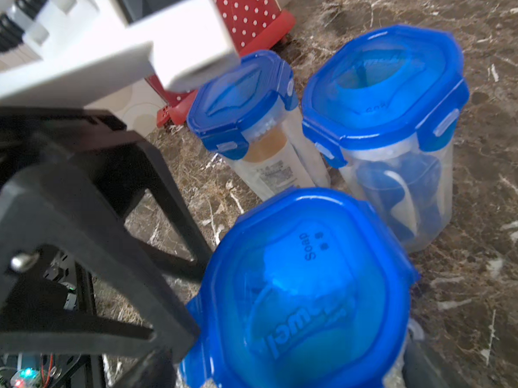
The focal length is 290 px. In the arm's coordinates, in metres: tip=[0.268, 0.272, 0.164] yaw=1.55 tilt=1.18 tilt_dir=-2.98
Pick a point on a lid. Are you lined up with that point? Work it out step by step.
Lid: at (299, 306)
Where the gripper would land if lowered vertically: (297, 362)
Offset right in the image ≈ 0.001 m
Offset up in the image ≈ 0.017 m
Image right, in the arm's axes = (cos(yaw), sin(yaw)) = (cos(1.55), sin(1.55)) = (0.021, 1.000)
Image up, in the arm's axes = (-sin(yaw), cos(yaw)) = (-1.000, 0.021)
Move = offset right · image right + offset up · image up = 0.001 · (0.021, 1.000) + 0.017 · (-1.000, 0.021) = (-0.017, 0.001) m
New position = tip + move = (0.268, 0.272) + (-0.017, 0.001) = (0.251, 0.273) m
Distance to move = √((-0.017)² + 0.001²) = 0.017 m
Lined up (within 0.02 m)? 0.017 < 0.02, so yes
